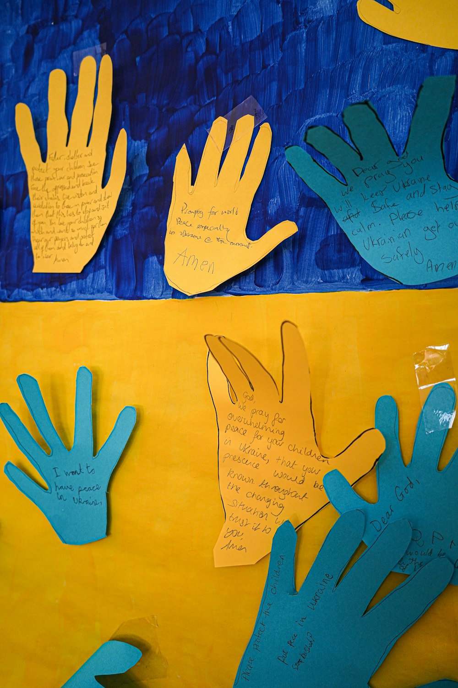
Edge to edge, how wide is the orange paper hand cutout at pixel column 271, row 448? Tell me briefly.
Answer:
Around 12.3 cm, I'd say.
